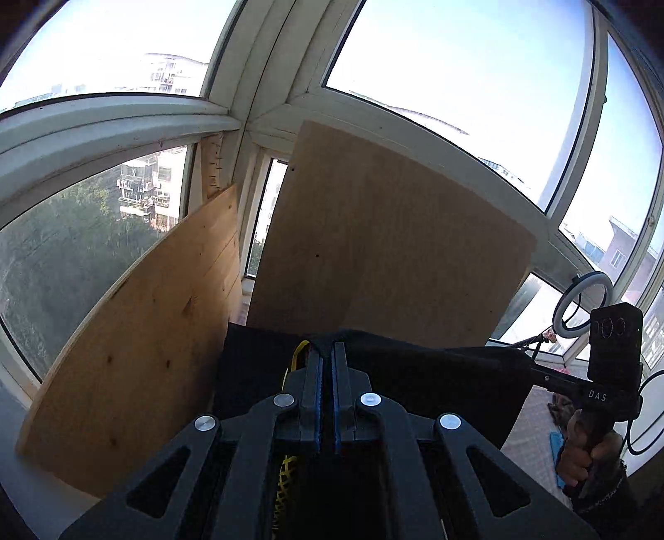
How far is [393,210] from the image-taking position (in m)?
0.398

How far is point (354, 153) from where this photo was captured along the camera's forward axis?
1.174 feet

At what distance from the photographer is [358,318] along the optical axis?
0.484 m

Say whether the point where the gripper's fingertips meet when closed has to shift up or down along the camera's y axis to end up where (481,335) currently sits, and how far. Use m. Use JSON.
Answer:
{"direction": "down", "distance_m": 0.101}

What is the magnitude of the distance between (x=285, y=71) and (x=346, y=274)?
371 mm

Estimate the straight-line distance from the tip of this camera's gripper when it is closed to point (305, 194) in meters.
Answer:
0.303

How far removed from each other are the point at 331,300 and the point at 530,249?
18.15 inches

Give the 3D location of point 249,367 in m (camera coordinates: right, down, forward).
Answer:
(-0.114, 0.129, 0.340)

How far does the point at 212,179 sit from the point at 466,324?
56.2 cm

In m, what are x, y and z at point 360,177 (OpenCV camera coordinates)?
(0.051, -0.157, 0.375)

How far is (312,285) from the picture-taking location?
17.65 inches

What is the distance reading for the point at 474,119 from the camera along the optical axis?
14.44 inches

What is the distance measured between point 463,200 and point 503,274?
7.78 inches

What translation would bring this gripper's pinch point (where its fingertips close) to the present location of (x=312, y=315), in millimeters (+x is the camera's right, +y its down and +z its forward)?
(-29, 35, 344)

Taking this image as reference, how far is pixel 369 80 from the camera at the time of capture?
34.6cm

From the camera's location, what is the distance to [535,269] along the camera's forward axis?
502 millimetres

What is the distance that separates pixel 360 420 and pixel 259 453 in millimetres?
33

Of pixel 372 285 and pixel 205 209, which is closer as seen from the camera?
pixel 205 209

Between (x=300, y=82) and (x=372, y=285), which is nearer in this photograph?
(x=300, y=82)

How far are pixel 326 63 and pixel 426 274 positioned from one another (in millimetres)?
420

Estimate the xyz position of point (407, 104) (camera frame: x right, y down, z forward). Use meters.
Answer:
(0.143, -0.313, 0.365)

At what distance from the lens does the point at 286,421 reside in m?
0.069

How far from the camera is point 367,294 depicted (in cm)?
46.3

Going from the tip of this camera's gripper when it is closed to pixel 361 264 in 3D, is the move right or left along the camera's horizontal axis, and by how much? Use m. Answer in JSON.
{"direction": "right", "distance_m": 0.057}

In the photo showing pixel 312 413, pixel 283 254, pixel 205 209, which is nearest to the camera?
pixel 312 413

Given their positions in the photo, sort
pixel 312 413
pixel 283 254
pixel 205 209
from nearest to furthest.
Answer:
1. pixel 312 413
2. pixel 205 209
3. pixel 283 254

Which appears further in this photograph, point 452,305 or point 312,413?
point 452,305
